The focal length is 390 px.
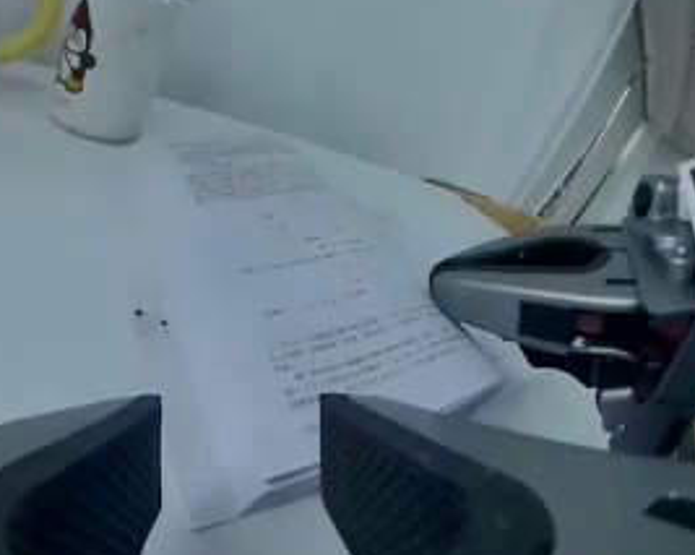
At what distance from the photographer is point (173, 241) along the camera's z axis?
20.8 centimetres

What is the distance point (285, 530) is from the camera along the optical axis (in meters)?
0.128

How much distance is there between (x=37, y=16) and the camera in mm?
201

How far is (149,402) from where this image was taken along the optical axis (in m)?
0.092

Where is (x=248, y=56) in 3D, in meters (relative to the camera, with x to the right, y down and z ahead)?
(-0.147, -0.360, 0.559)

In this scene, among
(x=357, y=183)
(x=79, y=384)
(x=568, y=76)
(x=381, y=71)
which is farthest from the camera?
(x=568, y=76)

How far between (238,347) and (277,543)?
8.0cm

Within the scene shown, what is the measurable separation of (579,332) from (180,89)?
58.6cm

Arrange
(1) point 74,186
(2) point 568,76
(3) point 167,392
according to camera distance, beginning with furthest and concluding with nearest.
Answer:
(2) point 568,76
(1) point 74,186
(3) point 167,392

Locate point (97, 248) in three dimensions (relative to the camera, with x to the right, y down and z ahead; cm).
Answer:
(-12.6, -1.2, 17.2)

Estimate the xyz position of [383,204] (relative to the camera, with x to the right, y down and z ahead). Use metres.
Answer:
(0.052, -0.099, 0.543)

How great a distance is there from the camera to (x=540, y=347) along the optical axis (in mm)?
202

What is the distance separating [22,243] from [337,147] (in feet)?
2.521

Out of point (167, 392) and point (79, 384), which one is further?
point (167, 392)

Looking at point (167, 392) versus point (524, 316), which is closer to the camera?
point (167, 392)

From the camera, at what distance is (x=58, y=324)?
129 mm

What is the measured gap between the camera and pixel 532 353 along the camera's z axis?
0.221 meters

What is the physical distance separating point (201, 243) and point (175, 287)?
0.035 m

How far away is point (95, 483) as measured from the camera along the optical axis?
0.064m

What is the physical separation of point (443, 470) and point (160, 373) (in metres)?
0.121

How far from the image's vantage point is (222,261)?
0.670 feet

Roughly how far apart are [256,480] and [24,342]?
99mm

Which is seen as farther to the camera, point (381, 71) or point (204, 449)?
point (381, 71)
